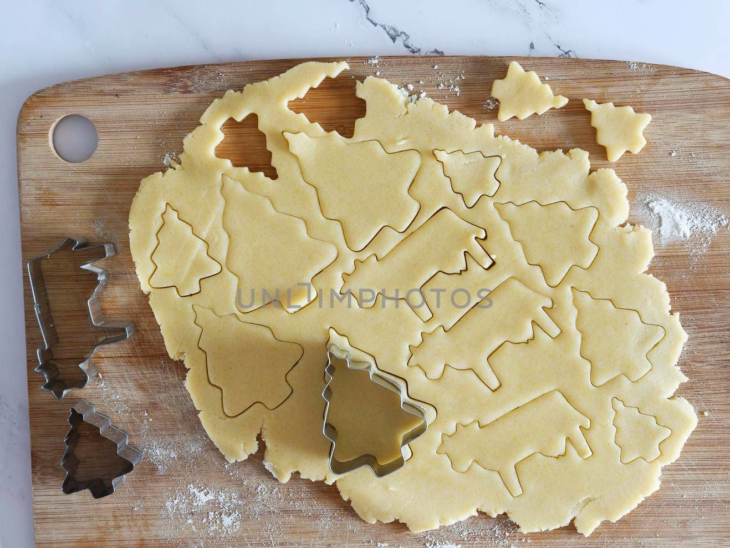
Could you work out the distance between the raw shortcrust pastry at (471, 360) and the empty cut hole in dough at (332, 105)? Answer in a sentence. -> The 3D distance between the raw shortcrust pastry at (471, 360) and the empty cut hole in dough at (332, 105) comes to 16.1 centimeters.
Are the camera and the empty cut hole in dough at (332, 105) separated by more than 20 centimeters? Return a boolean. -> true
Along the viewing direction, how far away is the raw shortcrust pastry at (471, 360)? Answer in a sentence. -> The raw shortcrust pastry at (471, 360) sits 35.3 centimeters from the camera.
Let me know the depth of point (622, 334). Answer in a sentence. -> The distance from the camera to point (622, 334) is 34.8 centimeters.
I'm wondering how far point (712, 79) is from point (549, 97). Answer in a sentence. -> The segment joining point (549, 97) and point (712, 79) has a length of 8.9 centimeters.
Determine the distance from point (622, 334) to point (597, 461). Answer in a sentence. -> The vector from point (622, 334) to point (597, 461) has a length of 7.1 centimeters.
